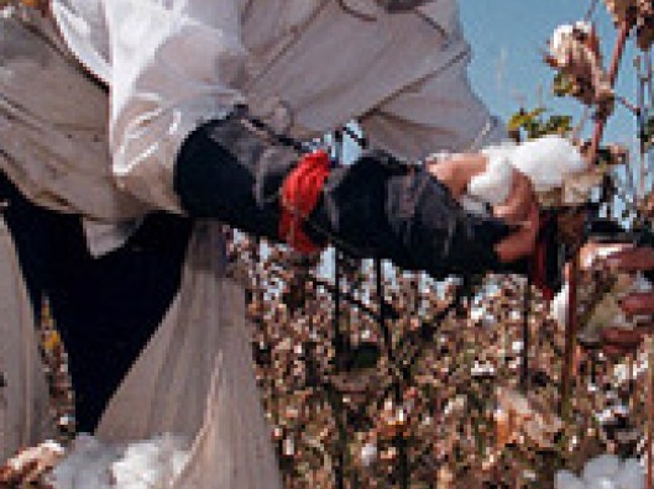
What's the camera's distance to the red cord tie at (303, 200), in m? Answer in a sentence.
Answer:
Measured from the camera, the red cord tie at (303, 200) is 1.566 m away.
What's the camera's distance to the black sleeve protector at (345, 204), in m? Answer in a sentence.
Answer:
Measured from the camera, the black sleeve protector at (345, 204) is 1.548 m away.
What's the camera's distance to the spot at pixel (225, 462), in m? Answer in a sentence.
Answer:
Measured from the camera, the spot at pixel (225, 462) is 1.706 m away.
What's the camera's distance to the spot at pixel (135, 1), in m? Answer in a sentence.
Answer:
Measured from the camera, the spot at pixel (135, 1) is 1.703 m away.
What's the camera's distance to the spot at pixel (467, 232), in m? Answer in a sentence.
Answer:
Measured from the camera, the spot at pixel (467, 232) is 1.473 m away.
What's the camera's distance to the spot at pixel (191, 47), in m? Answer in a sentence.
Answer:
Measured from the camera, the spot at pixel (191, 47) is 1.669 m away.
